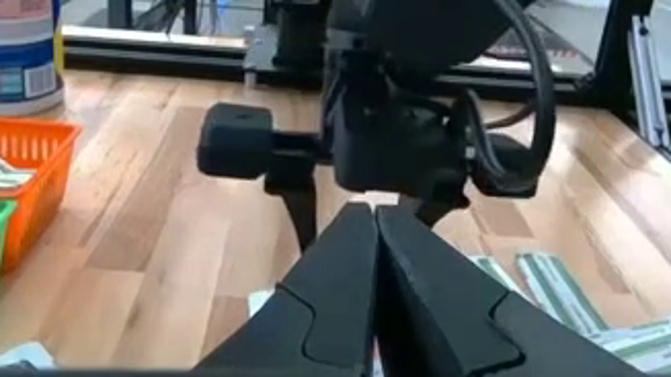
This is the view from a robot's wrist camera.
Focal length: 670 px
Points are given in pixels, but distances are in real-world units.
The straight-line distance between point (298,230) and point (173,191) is six inches.
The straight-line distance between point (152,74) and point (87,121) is six inches.
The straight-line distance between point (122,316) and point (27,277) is three inches.
